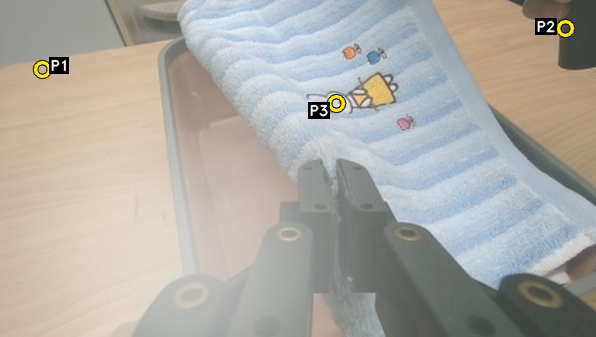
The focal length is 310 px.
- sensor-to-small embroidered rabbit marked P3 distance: 19 centimeters.
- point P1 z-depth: 38 centimeters.
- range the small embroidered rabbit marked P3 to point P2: 14 centimeters.
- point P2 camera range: 18 centimeters.
